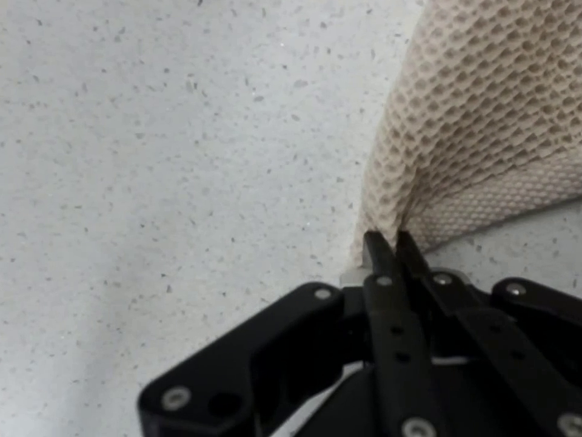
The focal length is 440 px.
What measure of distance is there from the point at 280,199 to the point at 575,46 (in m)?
0.12

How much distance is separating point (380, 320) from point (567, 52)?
11.8cm

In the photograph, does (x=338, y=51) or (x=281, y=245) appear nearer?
(x=338, y=51)

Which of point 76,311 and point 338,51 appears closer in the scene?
point 338,51

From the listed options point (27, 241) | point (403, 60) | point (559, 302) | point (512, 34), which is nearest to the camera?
point (559, 302)

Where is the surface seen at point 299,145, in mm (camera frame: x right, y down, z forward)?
(4, -30, 179)

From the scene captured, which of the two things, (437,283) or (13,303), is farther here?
(13,303)

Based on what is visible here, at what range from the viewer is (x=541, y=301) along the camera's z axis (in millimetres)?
111

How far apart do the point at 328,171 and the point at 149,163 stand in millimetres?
78

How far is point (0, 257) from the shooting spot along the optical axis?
222 mm

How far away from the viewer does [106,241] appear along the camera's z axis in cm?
20.8

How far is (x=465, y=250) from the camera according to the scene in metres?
0.17

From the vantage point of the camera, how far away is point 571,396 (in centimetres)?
7.4

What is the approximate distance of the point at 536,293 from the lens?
0.12 meters

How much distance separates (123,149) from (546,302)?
0.558 feet

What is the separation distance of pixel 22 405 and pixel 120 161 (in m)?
0.15

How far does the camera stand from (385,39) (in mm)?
163

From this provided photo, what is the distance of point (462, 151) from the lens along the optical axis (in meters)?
0.16

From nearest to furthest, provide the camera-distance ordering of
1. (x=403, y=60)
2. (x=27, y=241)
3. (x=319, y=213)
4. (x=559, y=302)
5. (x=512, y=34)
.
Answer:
(x=559, y=302), (x=512, y=34), (x=403, y=60), (x=319, y=213), (x=27, y=241)

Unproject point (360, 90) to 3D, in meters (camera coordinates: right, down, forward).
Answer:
(0.027, -0.049, 0.169)

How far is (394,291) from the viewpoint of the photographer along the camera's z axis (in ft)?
0.39

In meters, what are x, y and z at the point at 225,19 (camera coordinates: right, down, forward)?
(-0.026, -0.078, 0.174)

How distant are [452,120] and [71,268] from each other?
182 mm
